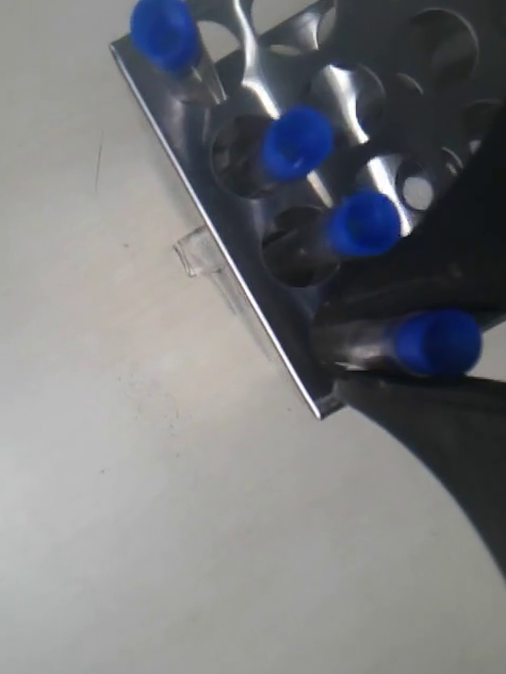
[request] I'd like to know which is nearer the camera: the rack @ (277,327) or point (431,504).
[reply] The rack @ (277,327).
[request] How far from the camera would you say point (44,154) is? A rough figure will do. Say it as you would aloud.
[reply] Twenty-two centimetres.
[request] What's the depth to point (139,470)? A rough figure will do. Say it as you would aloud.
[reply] Twenty-two centimetres.
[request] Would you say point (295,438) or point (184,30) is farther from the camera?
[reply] Point (295,438).
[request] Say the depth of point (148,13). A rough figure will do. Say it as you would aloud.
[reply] Nine centimetres.
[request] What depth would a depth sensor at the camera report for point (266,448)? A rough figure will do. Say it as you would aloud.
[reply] Twenty-two centimetres.
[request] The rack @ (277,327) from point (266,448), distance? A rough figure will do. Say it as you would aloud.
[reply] Ten centimetres.
